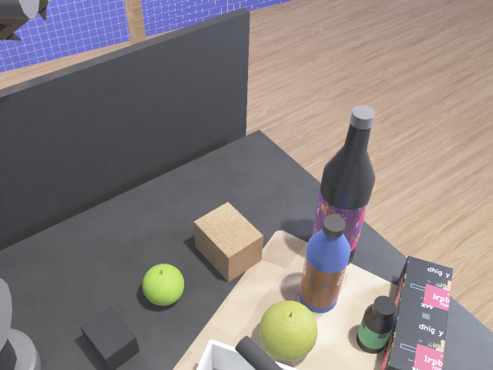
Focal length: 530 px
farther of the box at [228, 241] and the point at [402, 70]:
The point at [402, 70].
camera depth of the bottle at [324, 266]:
74 cm.
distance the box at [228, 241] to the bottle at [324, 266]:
17 cm.
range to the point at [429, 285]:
79 cm.
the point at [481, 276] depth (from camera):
186 cm.
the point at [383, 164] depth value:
224 cm.
